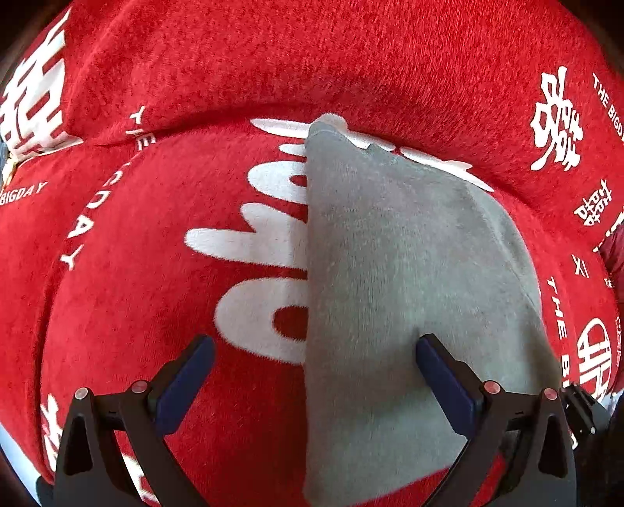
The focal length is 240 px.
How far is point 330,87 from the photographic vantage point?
0.617 feet

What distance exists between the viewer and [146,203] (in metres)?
0.191

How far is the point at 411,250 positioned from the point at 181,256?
162 mm

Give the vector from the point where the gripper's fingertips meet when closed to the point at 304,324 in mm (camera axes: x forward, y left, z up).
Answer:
(23, 5, -4)

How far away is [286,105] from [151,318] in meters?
0.239

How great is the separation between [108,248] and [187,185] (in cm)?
10.1

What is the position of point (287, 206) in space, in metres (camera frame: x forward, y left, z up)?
(0.204, 0.021, 0.051)

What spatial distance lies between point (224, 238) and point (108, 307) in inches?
4.55

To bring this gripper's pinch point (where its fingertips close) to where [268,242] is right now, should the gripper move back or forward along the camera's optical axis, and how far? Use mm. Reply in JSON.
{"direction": "forward", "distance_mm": 52}

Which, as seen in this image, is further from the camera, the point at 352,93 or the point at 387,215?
the point at 352,93

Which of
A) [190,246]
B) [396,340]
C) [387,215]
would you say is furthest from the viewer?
[190,246]

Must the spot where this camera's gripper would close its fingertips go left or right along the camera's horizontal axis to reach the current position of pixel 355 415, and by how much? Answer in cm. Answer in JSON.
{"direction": "right", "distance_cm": 1.9}

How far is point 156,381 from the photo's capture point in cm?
6.7

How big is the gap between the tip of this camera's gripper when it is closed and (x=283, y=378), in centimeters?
4.0

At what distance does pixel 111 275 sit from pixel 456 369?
239 mm

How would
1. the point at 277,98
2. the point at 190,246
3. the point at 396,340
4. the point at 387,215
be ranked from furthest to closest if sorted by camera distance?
1. the point at 277,98
2. the point at 190,246
3. the point at 387,215
4. the point at 396,340

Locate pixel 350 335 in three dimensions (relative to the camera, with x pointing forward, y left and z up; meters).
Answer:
(0.108, -0.018, -0.033)

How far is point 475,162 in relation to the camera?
0.248 m

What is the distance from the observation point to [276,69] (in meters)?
0.169

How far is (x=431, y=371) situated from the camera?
8.3 centimetres

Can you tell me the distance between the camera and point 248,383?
0.131m

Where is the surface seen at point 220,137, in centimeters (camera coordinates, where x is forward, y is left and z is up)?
(25.1, 11.3, 15.7)

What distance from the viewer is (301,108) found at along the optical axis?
22.3cm

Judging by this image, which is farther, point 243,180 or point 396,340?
point 243,180

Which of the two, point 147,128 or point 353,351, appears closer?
point 353,351

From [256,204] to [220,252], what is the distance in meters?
0.056

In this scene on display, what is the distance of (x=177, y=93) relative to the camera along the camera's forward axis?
0.183m
